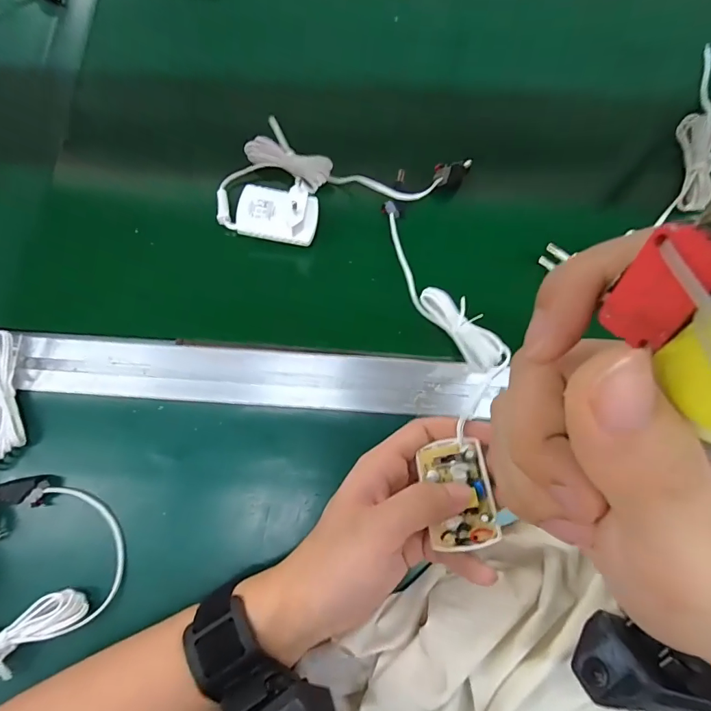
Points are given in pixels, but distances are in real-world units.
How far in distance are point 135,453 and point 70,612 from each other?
0.099 meters

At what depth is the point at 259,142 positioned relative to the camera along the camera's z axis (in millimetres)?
364

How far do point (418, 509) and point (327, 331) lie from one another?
0.225m

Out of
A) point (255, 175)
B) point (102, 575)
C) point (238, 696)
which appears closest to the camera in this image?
point (238, 696)

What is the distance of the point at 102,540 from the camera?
0.944 ft

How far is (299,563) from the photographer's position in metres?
0.234

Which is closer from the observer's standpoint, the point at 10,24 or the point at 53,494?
the point at 53,494

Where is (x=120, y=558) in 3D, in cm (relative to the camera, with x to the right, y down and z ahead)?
(-15.4, 13.3, 28.4)

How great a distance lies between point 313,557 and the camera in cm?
23.0

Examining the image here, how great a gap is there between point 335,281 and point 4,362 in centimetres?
25.8

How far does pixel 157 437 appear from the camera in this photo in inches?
11.92

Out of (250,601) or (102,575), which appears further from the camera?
(102,575)

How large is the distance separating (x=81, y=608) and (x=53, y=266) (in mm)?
246

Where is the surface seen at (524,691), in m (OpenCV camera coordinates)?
(0.087, 0.172, 0.222)

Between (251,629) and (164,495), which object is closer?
(251,629)

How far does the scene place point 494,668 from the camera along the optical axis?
230mm

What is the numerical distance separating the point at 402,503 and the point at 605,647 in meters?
0.100

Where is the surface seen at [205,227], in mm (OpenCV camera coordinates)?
(-123, -106, 355)

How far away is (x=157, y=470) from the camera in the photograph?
0.300 m

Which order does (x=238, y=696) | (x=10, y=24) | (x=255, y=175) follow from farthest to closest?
(x=10, y=24) > (x=255, y=175) > (x=238, y=696)

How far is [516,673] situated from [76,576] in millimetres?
273

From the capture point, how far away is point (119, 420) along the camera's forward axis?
0.305 m

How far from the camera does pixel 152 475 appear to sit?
300 mm
